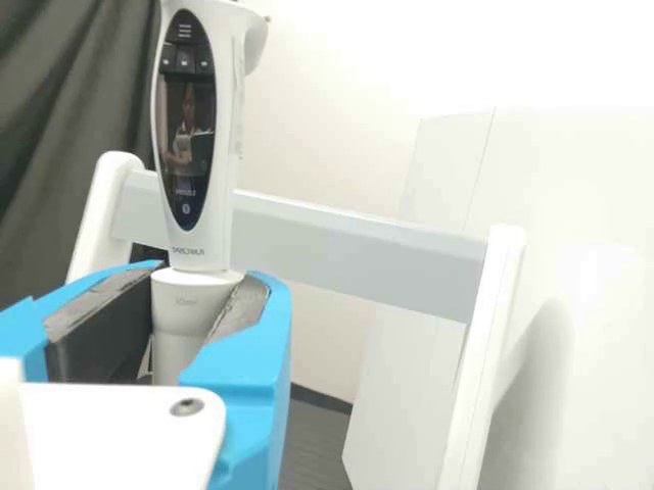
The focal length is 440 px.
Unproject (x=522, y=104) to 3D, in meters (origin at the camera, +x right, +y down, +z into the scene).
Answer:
(0.143, -0.105, 0.336)

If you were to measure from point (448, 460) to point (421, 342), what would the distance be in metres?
0.18

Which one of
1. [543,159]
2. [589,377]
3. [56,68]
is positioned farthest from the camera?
[56,68]

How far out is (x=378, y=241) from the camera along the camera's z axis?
0.903ft

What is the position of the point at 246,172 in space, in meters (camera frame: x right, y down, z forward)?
(-0.229, -0.198, 1.209)

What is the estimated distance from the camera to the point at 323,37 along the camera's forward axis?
1.11 meters

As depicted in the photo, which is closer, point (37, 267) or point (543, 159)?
point (543, 159)

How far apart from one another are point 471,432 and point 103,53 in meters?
1.16

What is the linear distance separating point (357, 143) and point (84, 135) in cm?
64.0

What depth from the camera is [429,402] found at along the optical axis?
0.40 metres

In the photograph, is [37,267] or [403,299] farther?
[37,267]

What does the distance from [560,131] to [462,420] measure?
0.19 m

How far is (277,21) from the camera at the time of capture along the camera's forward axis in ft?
3.74

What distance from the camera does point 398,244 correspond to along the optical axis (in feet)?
0.90

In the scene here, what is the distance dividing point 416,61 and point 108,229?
3.001 feet

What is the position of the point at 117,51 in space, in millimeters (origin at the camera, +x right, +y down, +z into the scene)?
(-507, -459, 1067)

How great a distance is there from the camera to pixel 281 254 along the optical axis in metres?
0.29

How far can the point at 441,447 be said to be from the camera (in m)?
0.26

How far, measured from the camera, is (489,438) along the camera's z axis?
323mm

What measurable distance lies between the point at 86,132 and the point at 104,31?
23.7cm

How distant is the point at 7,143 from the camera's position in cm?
93.8

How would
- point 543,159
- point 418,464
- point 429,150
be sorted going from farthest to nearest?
point 429,150 → point 418,464 → point 543,159

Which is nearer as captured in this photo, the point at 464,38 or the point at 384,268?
the point at 384,268
